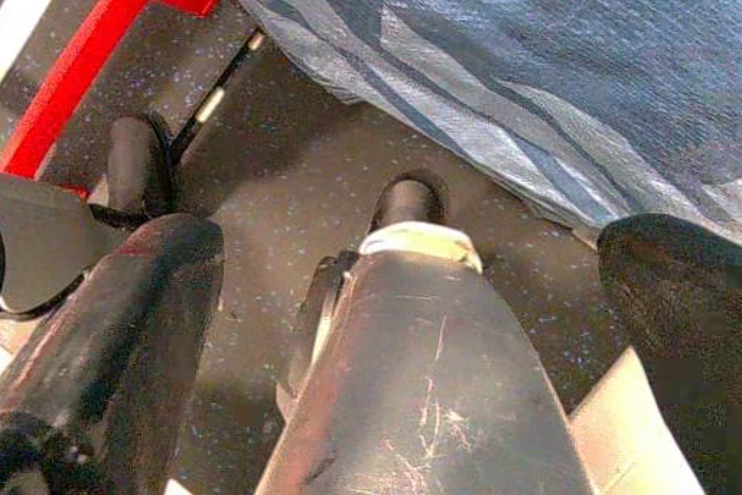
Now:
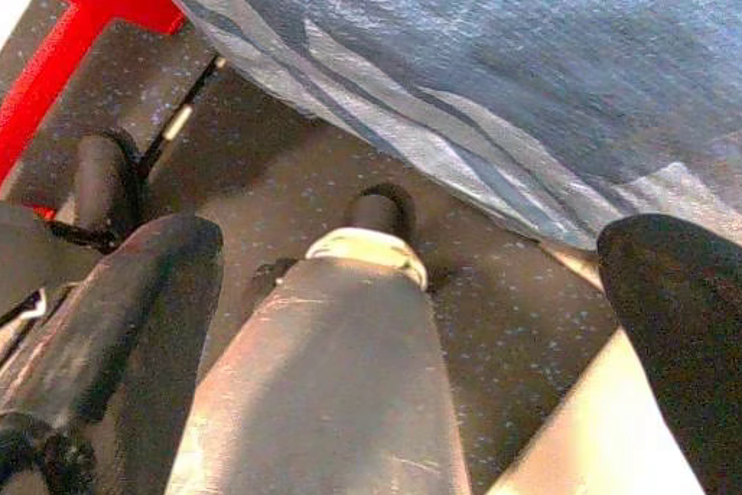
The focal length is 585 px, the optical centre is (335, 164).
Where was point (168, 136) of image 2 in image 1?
[200, 118]
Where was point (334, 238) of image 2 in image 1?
[395, 231]
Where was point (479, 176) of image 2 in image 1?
[538, 168]
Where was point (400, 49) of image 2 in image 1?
[490, 43]
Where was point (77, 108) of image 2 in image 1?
[110, 90]
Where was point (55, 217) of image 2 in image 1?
[89, 199]
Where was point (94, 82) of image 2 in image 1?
[127, 64]
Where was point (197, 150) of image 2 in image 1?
[230, 133]
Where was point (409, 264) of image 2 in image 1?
[466, 257]
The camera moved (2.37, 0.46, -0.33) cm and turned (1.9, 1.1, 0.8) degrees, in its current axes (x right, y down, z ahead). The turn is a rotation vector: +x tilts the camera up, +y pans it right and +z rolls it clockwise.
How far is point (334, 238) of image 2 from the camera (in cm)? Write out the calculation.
Same point in image 1: (395, 231)
Lens distortion: small
Without the rotation = (395, 231) rotated by (-1.9, -1.1, -0.8) degrees = (385, 250)
Disparity in x = 385 − 334 = 51 px
Pixels from centre = 385 − 335 = 50 px
Depth = (focal length × move right − pixels from centre × move ahead) / disparity = (585 × 2.37 − 50 × (-0.33)) / 51 = (1386.45 − (-16.5)) / 51 = 1402.95 / 51 = 27.5 cm
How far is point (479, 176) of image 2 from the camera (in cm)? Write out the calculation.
Same point in image 1: (538, 168)
Lens distortion: small
Without the rotation = (538, 168) rotated by (-1.9, -1.1, -0.8) degrees = (526, 185)
Disparity in x = 526 − 479 = 47 px
Pixels from centre = 526 − 335 = 191 px
Depth = (focal length × move right − pixels from centre × move ahead) / disparity = (585 × 2.37 − 191 × (-0.33)) / 47 = (1386.45 − (-63.03)) / 47 = 1449.48 / 47 = 30.8 cm
